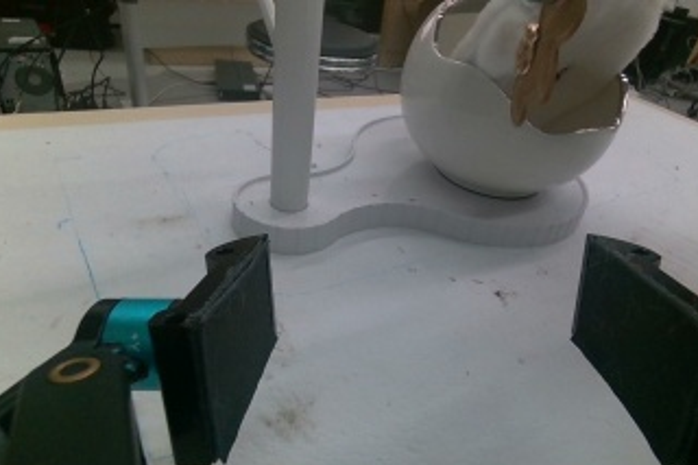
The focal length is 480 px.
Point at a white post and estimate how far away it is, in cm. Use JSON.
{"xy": [293, 191], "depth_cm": 24.5}
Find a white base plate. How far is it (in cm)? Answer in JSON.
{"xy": [389, 191], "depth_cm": 28.5}
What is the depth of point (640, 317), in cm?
8.7
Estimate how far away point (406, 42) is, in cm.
276.3
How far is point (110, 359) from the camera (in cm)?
6.7
